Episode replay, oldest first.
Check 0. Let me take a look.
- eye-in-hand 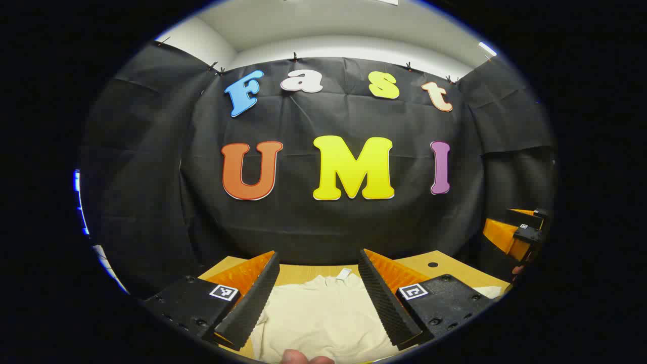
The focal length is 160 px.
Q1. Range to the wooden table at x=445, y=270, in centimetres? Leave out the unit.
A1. 41.8

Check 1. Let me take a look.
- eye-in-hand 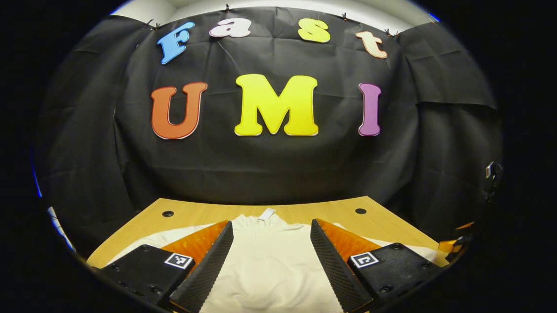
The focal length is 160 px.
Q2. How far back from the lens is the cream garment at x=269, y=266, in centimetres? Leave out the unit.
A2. 28.3

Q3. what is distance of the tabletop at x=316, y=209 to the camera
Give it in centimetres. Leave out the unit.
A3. 61.1

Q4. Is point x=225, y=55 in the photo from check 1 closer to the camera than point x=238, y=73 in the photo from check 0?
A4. yes

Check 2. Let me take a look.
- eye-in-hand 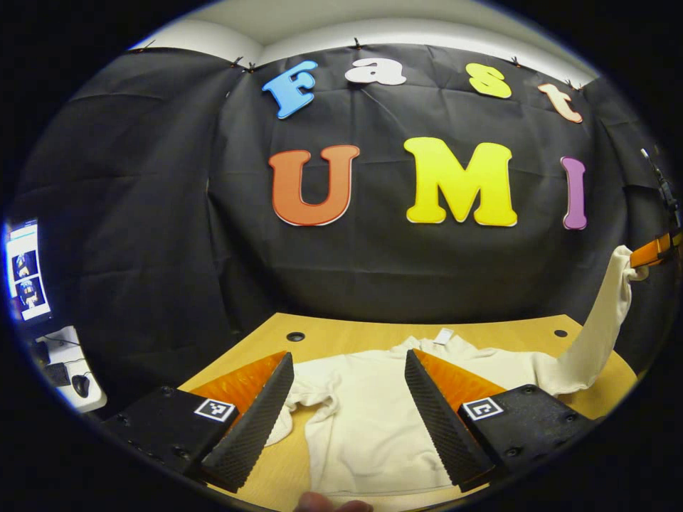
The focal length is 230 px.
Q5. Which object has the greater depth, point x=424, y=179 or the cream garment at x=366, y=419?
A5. point x=424, y=179

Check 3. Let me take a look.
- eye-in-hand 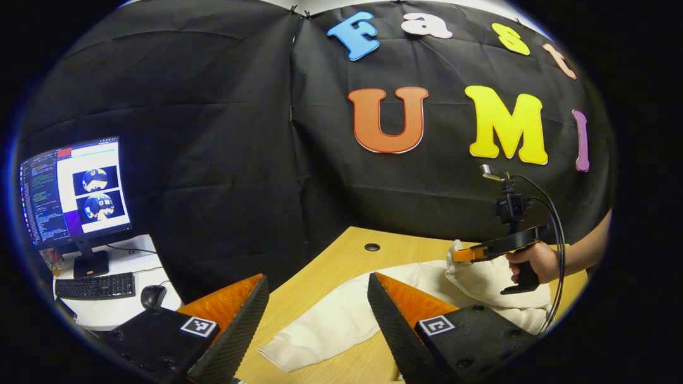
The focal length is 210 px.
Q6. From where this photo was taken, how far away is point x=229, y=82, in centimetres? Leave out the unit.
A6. 56.9

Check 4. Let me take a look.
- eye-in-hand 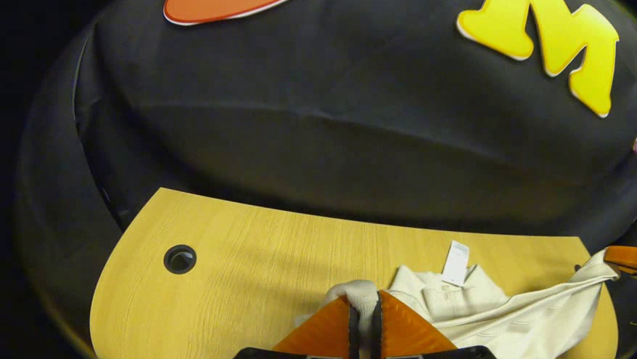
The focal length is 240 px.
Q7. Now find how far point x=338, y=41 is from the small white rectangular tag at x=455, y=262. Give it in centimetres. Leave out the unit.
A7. 38.5

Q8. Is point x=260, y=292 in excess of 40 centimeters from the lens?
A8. no

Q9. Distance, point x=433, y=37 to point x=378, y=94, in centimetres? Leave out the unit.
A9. 10.8

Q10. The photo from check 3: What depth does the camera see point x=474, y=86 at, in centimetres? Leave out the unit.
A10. 52.4

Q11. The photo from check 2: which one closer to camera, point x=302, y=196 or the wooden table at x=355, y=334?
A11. wooden table at x=355, y=334

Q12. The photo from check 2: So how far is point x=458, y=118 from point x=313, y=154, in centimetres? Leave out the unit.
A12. 49.9

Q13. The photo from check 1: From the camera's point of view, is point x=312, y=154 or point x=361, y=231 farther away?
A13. point x=312, y=154

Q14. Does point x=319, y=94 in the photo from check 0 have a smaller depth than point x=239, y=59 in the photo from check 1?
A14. no

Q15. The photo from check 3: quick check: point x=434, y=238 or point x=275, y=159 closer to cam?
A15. point x=434, y=238

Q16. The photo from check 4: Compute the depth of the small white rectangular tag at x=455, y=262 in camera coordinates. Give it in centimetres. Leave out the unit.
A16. 29.0

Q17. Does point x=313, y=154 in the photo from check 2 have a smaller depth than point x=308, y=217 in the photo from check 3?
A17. yes

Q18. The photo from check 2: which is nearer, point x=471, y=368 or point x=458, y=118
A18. point x=471, y=368

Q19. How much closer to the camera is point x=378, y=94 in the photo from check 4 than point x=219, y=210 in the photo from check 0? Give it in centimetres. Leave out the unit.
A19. 39.6

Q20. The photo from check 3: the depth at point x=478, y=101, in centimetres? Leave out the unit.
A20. 53.3

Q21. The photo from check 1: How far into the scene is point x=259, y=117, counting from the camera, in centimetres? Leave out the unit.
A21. 62.0

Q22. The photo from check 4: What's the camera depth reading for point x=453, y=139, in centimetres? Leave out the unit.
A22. 26.5

